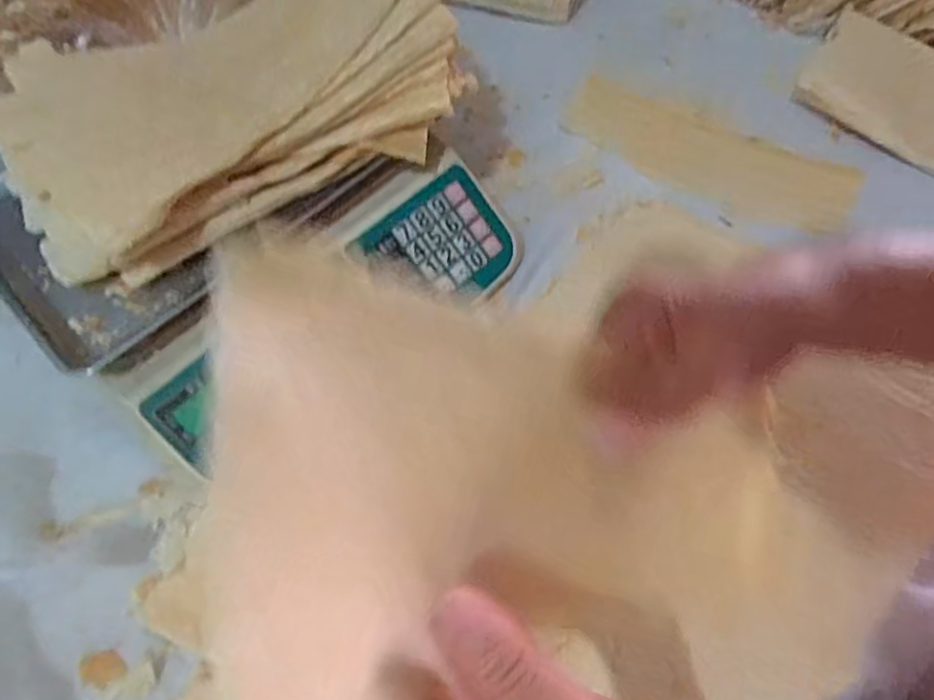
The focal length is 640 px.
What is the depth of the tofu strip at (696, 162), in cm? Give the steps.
Edge pixels: (570, 100), (849, 214)
True size ≈ 29.1 cm
Apparent size = √((849 - 570)² + (214 - 100)²) = 301 px
Distance from the camera = focal length · true size / apparent size = 640 · 29.1 / 301 = 61.9 cm
